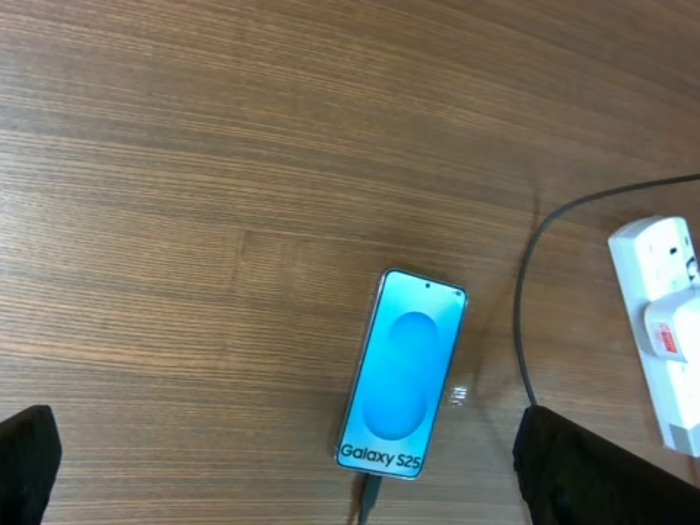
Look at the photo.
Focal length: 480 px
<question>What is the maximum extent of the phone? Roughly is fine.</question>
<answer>About 14 cm, I think.</answer>
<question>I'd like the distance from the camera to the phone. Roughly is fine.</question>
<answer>Its depth is about 34 cm.</answer>
